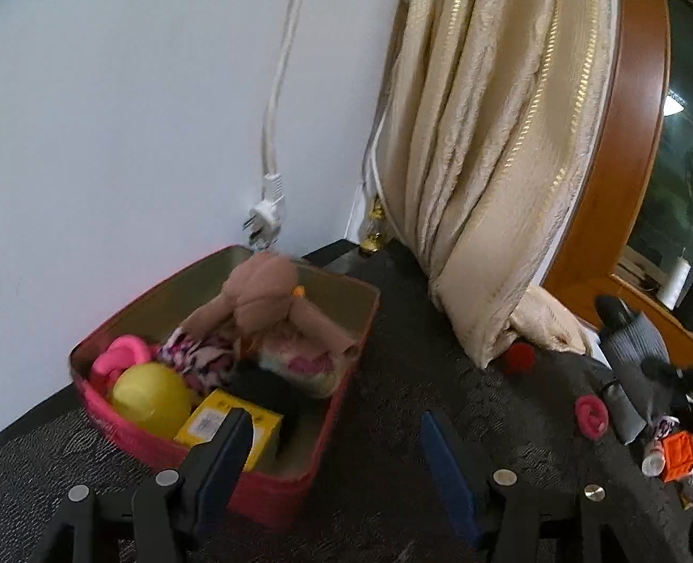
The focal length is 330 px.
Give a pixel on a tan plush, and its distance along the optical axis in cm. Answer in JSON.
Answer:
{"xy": [268, 294], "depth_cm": 19.7}

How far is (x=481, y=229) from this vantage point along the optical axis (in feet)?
1.144

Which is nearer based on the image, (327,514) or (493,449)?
(327,514)

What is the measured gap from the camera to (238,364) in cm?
21.6

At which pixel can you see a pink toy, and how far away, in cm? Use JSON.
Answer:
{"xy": [120, 357], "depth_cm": 18.4}

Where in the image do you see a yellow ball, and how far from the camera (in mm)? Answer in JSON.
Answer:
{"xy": [152, 399], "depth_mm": 156}

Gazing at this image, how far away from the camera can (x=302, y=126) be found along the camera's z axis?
37.4 cm

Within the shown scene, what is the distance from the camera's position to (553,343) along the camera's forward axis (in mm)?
456

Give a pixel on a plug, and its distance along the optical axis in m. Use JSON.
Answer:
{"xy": [266, 214], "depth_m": 0.345}

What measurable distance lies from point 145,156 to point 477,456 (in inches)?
10.89

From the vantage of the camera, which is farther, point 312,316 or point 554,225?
point 554,225

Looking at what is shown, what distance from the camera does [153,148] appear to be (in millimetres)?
209

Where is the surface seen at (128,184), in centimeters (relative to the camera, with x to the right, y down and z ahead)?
(-16.5, -8.1, 20.2)

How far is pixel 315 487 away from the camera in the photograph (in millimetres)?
182

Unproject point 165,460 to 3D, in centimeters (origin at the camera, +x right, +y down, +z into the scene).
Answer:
(-10.0, 9.5, 13.8)

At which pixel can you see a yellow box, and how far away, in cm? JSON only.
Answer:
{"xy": [205, 423], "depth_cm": 14.5}

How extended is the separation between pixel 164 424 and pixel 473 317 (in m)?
0.323

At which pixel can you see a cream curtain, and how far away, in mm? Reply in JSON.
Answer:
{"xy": [490, 167], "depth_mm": 351}

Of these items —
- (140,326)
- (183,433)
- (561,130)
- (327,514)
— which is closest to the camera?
(183,433)

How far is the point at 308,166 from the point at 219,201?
165 millimetres

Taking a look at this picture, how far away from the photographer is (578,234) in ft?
1.518

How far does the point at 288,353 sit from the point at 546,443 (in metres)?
0.285

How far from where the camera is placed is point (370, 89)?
1.593ft
